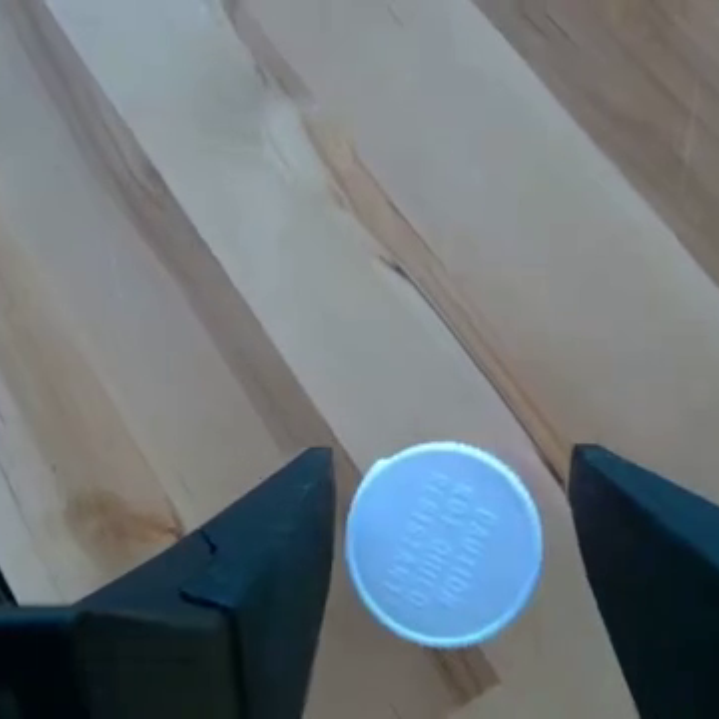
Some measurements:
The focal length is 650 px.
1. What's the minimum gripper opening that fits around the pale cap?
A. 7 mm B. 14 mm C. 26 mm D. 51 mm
C.
